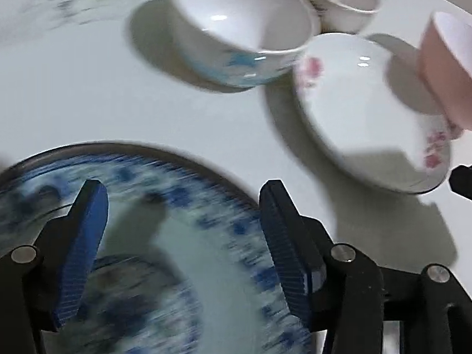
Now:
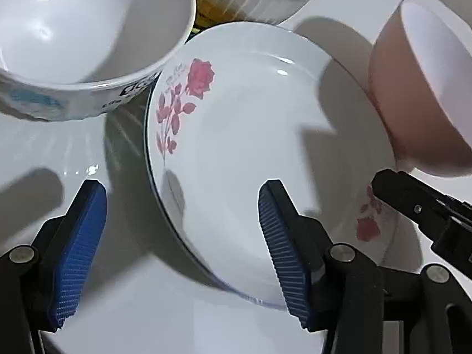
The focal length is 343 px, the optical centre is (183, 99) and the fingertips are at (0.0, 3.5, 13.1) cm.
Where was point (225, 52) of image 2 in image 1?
[327, 51]
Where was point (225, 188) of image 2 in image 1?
[342, 135]
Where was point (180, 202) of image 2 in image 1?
[324, 137]
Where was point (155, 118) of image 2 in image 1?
[298, 84]
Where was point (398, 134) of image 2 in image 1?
[444, 101]
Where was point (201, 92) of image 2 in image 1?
[315, 76]
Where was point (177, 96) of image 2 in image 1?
[302, 77]
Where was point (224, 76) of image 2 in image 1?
[328, 66]
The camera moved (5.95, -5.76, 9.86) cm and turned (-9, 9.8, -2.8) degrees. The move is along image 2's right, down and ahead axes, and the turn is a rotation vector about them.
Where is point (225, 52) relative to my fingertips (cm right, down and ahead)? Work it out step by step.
In image 1: (327, 51)
Lens distortion: too large to triangulate
Estimated depth ≈ 20.6 cm
Right of the camera = (x − centre x) × depth ÷ focal length = (225 − 183) × 20.6 ÷ 343 = 2.5 cm
Down from the camera = (y − centre y) × depth ÷ focal length = (52 − 99) × 20.6 ÷ 343 = -2.8 cm
From the fingertips = (right, down, depth) − fingertips = (2.5, -2.8, 20.6) − (0.0, 3.5, 13.1) = (2.5, -6.3, 7.5) cm
If I closed now, would that point be between the fingertips? no
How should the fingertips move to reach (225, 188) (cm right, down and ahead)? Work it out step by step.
In image 1: (342, 135)
Lens distortion: significant, but it mostly cancels in the depth
Without the rotation = (342, 135) rotated by (9, -9.8, 2.8) degrees = (274, 86)
Parallax in y = 86 − 188 = -102 px
Pixels from centre = 86 − 99 = -13 px
Depth = (focal length × move down − pixels from centre × move ahead) ÷ parallax = (343 × (-5.76) − (-13) × 9.86) ÷ (-102) = (-1975.68 − (-128.18)) ÷ (-102) = -1847.5 ÷ (-102) = 18.1 cm
Right of the camera = (x − centre x) × depth ÷ focal length = (225 − 183) × 18.1 ÷ 343 = 2.2 cm
Down from the camera = (y − centre y) × depth ÷ focal length = (188 − 99) × 18.1 ÷ 343 = 4.7 cm
From the fingertips = (right, down, depth) − fingertips = (2.2, 4.7, 18.1) − (0.0, 3.5, 13.1) = (2.2, 1.2, 5.0) cm
If I closed now, would that point be between the fingertips? no
